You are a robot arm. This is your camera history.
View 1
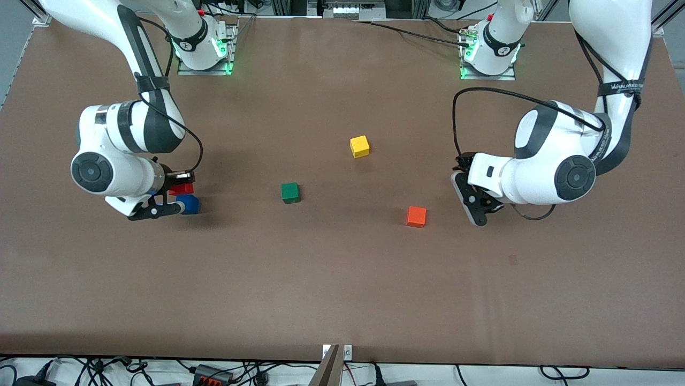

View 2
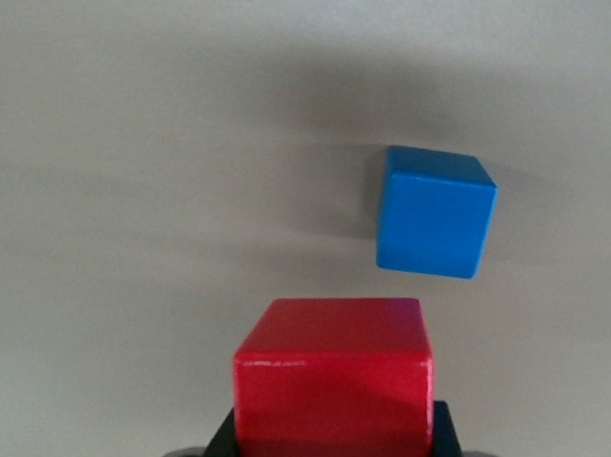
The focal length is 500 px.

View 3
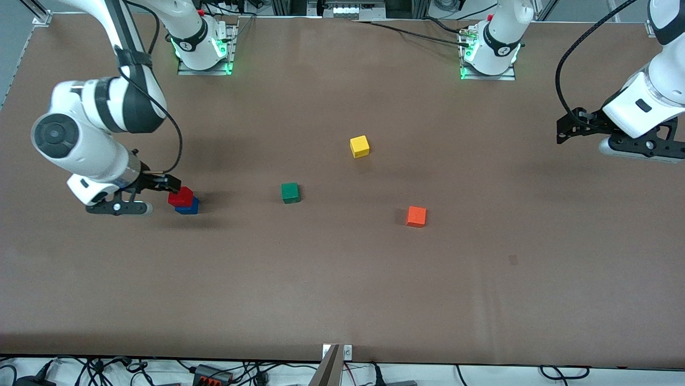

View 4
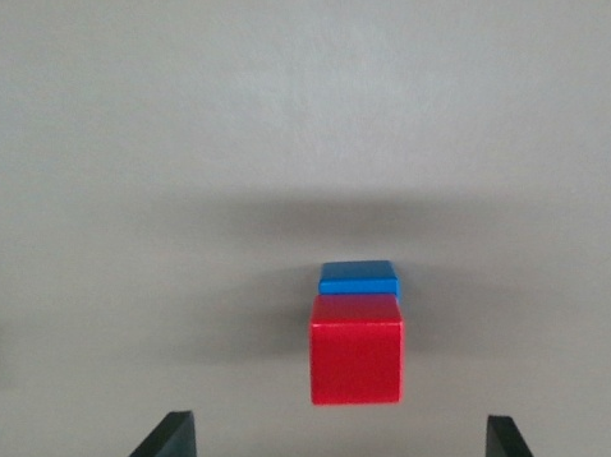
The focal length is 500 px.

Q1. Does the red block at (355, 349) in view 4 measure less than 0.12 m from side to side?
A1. Yes.

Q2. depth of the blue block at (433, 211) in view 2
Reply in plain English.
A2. The blue block at (433, 211) in view 2 sits about 0.225 m away.

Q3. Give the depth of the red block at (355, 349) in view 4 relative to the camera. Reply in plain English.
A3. Roughly 0.259 m.

